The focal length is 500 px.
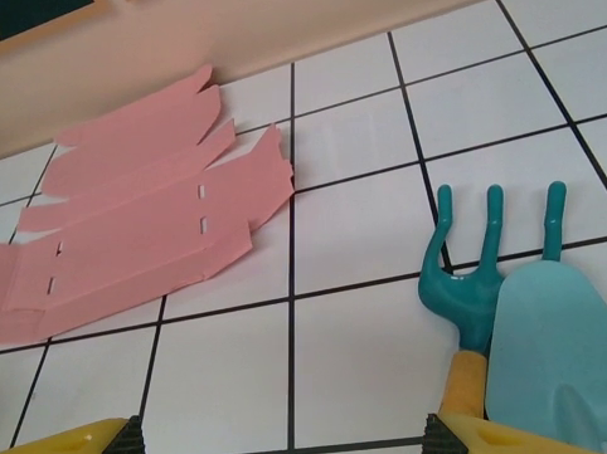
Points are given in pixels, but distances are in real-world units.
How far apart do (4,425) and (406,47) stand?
0.46m

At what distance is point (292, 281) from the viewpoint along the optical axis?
0.34 m

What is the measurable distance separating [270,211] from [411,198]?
0.10 metres

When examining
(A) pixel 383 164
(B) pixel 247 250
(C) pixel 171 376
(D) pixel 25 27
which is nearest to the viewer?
(C) pixel 171 376

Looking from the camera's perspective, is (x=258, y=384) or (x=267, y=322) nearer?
(x=258, y=384)

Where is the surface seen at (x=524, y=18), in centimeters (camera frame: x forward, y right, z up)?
(44.9, 18.9, 17.9)

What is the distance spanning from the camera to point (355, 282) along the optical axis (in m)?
0.32

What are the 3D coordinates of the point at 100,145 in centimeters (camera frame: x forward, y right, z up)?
(54.3, -22.5, 9.1)

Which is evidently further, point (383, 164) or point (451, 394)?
point (383, 164)

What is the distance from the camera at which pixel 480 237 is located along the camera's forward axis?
0.31 meters

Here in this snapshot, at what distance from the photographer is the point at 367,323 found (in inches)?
11.62

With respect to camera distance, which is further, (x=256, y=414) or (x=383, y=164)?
(x=383, y=164)

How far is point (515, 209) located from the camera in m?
0.32

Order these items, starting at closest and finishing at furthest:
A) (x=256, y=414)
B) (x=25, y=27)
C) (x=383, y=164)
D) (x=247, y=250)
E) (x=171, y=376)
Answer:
(x=256, y=414) < (x=171, y=376) < (x=247, y=250) < (x=383, y=164) < (x=25, y=27)

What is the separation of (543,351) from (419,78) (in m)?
0.27

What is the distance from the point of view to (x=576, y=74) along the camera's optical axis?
1.252 ft

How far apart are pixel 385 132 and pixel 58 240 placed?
0.31m

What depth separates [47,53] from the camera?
55.6 cm

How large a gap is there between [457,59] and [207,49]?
0.27m

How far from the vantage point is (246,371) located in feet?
0.98

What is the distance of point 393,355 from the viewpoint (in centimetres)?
27.7

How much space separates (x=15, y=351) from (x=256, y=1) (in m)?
0.40

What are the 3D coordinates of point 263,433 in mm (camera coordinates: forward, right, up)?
(269, -22, -115)
